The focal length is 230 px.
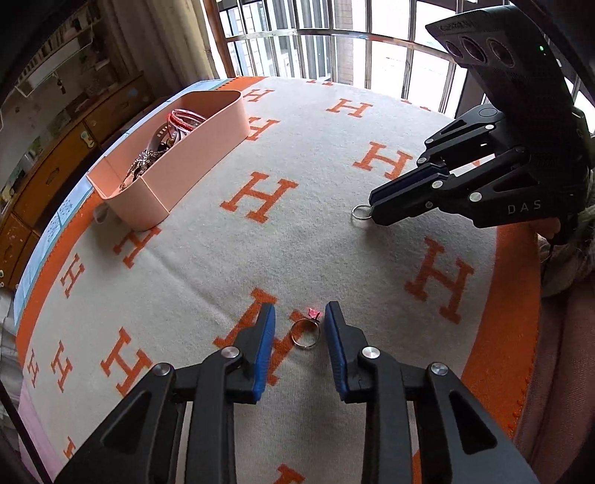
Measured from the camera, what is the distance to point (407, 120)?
215 mm

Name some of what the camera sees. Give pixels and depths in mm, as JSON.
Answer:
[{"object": "small pink stone", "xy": [314, 314], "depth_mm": 127}]

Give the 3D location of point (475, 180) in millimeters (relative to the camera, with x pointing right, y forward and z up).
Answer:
(92, 86, 37)

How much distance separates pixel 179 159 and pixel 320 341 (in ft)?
0.578

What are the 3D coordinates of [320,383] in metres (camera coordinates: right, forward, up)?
(0.013, 0.109, -0.071)

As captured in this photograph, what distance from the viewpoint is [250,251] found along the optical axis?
152mm

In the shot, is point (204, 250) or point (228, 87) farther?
point (228, 87)

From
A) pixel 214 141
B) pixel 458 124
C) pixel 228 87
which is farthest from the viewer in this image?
pixel 228 87

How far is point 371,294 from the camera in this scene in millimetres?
129

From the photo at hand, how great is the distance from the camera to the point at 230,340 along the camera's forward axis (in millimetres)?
125

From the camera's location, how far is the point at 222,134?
19.0 cm

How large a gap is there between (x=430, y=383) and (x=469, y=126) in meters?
0.164

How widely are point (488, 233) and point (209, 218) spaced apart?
0.228 meters

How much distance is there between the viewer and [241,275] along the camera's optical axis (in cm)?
14.4

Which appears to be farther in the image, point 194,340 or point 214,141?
point 214,141

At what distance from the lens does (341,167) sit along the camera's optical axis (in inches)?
7.15

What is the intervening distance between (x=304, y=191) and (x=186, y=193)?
10.9cm

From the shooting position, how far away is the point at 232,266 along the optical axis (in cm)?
14.8
